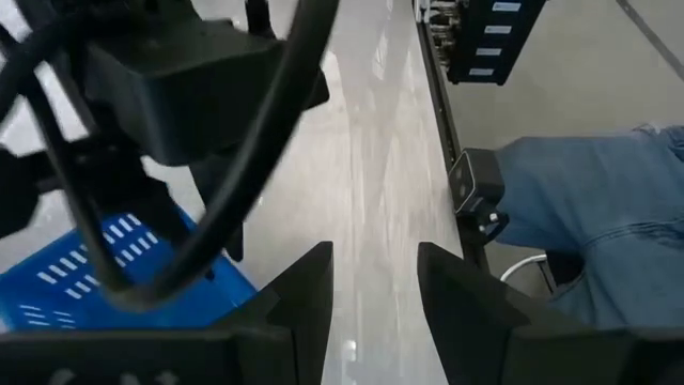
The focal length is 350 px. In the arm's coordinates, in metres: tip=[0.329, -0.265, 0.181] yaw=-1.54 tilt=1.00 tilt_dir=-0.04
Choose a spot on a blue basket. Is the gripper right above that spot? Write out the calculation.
Blue basket: at (50, 297)
Spot straight below the gripper: (333, 371)
Offset right in the image ~ -0.202 m
Offset up in the image ~ 0.037 m
Image right, in the arm's axes = (cos(yaw), sin(yaw)) = (cos(-1.54), sin(-1.54)) = (0.031, -1.000)
Image up, in the arm's axes = (-sin(yaw), cos(yaw)) = (1.000, 0.031)
Move = offset right * image right + offset up * image up = -0.202 * (0.031, -1.000) + 0.037 * (1.000, 0.031) = (0.031, 0.203) m
Goal = tip + move = (0.329, -0.265) + (0.031, 0.203) = (0.360, -0.062) m
Distance to move = sqrt(0.031**2 + 0.203**2) = 0.205 m
Lined up (within 0.02 m)? 0.205 >= 0.02, so no
